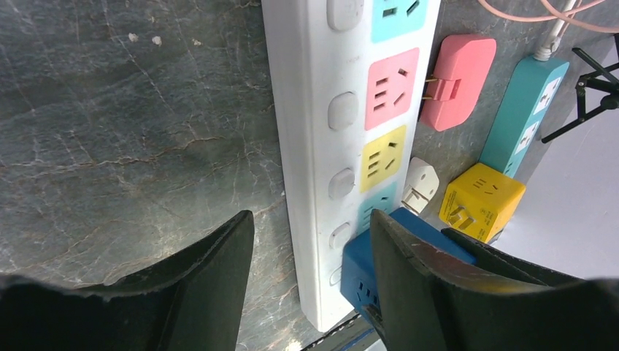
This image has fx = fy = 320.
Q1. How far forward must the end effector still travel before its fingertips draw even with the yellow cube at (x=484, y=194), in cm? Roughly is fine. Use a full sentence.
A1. Along the tool axis, the yellow cube at (x=484, y=194) sits beyond the tool tip by 12 cm.

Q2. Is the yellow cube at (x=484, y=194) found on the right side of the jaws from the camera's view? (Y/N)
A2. Y

